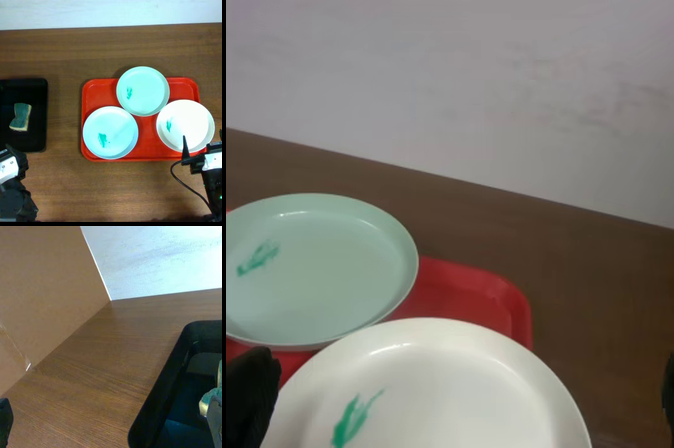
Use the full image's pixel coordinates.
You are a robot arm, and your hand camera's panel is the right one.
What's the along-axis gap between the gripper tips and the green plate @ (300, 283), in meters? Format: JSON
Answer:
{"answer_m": 0.224}
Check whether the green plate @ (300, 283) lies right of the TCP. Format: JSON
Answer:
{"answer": false}
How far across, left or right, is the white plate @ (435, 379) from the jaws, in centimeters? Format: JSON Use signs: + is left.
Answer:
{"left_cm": 2.3}
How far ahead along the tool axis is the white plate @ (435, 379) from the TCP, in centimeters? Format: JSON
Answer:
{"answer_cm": 14.1}
